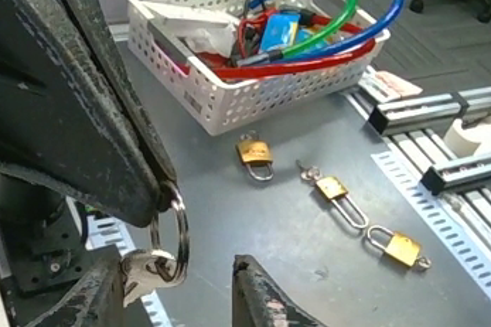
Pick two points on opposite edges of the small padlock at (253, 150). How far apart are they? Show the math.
True span ≈ 6.1 cm
Opposite edges: (245, 134), (268, 180)
Span in pixels = √((268 − 245)² + (180 − 134)²) = 51 px
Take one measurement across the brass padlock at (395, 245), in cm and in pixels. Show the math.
True span ≈ 7.5 cm
Opposite edges: (366, 230), (429, 262)
Span in pixels = √((429 − 366)² + (262 − 230)²) = 71 px
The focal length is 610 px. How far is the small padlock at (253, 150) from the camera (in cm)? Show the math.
Distance = focal length × true span / span in pixels = 610 × 6.1 / 51 = 73.0 cm
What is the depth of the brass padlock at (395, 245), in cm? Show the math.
Distance = focal length × true span / span in pixels = 610 × 7.5 / 71 = 64.4 cm
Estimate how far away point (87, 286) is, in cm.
12.0
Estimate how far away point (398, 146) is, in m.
0.785
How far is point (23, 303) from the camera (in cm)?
53.3
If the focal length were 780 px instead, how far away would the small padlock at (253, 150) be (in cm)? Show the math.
Distance = focal length × true span / span in pixels = 780 × 6.1 / 51 = 93.3 cm
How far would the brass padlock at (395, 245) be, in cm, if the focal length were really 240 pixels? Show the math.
Distance = focal length × true span / span in pixels = 240 × 7.5 / 71 = 25.4 cm
